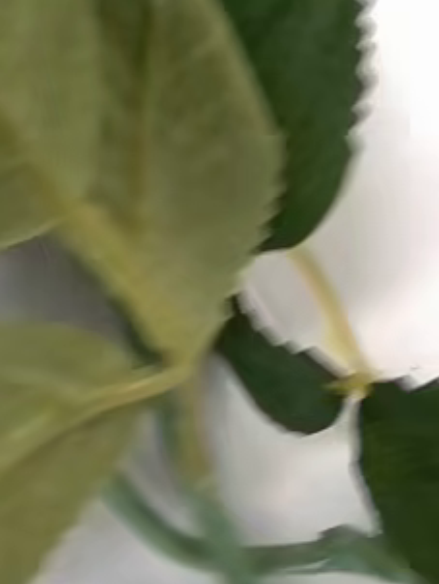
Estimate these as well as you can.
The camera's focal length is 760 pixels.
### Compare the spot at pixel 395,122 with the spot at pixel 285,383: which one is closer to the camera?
the spot at pixel 285,383

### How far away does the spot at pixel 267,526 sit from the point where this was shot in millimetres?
134 mm

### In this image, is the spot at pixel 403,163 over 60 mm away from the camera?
yes

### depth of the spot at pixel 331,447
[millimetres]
138 mm

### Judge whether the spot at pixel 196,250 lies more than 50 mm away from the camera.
yes

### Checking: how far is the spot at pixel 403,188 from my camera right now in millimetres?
145 mm

